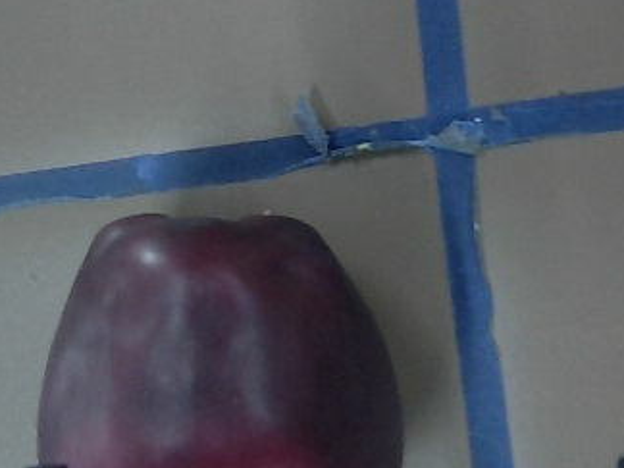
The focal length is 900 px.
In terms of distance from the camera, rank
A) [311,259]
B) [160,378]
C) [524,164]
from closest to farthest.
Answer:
[160,378] → [311,259] → [524,164]

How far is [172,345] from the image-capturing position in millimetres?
173

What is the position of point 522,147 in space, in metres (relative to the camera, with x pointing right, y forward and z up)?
(0.050, 0.213, 0.021)

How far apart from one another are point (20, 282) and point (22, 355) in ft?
0.065

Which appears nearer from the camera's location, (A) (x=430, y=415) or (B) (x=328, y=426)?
(B) (x=328, y=426)

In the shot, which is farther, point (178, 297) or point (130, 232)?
point (130, 232)

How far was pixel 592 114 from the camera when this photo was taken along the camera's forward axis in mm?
209

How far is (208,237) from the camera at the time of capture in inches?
7.25

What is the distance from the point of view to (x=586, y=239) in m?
0.214

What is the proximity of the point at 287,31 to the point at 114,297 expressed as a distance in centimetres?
7.9

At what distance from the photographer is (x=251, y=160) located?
224 mm

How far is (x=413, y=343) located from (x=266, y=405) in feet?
0.205

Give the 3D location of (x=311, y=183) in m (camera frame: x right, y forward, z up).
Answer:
(0.000, 0.222, 0.012)

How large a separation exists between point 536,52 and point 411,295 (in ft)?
0.214

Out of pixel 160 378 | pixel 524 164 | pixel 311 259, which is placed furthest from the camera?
pixel 524 164

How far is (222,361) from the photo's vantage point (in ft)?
0.564

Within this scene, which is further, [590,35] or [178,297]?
[590,35]

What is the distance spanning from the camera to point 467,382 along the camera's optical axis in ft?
0.730

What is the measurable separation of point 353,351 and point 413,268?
0.039 meters

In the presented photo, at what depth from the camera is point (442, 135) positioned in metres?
0.214

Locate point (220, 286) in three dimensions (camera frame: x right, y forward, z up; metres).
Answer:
(-0.018, 0.177, -0.010)

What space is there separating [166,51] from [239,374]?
0.092 meters

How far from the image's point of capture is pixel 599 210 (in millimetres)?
212
